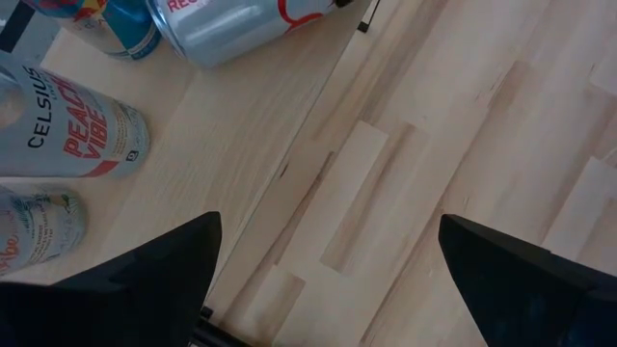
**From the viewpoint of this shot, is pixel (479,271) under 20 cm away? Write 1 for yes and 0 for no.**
1

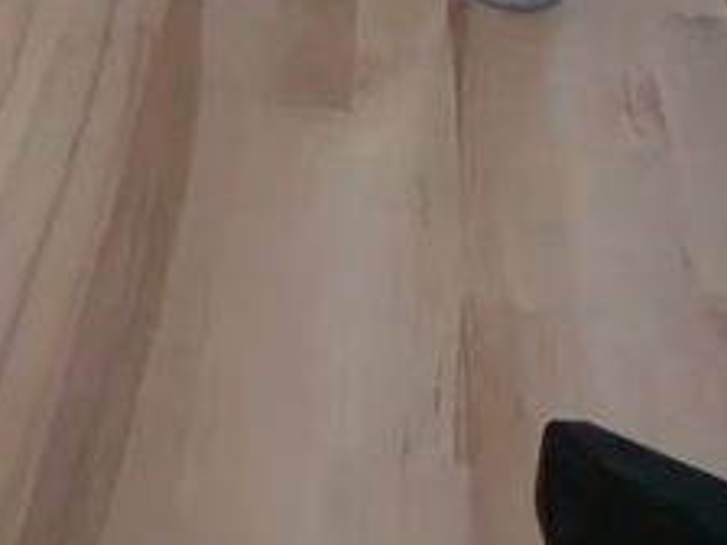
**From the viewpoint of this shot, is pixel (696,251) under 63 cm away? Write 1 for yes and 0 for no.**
1

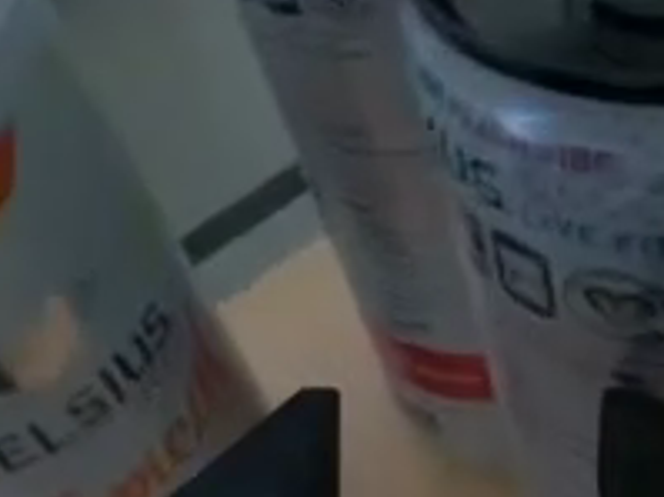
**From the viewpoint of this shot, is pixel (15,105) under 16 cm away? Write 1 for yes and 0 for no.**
1

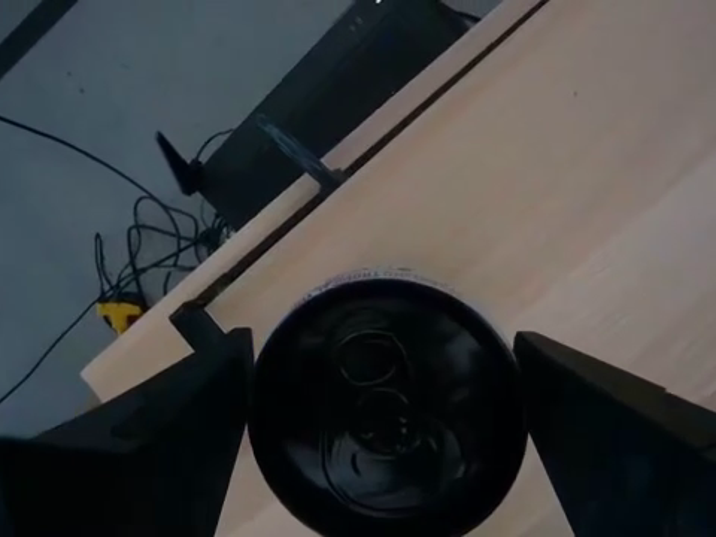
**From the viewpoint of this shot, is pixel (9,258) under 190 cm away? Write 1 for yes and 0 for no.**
1

